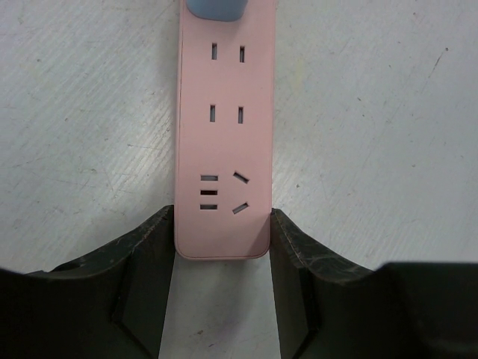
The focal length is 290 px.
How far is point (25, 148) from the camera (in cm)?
13.8
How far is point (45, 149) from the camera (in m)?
0.140
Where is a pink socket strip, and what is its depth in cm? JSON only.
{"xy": [222, 200], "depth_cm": 13.2}
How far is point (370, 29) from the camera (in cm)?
19.1
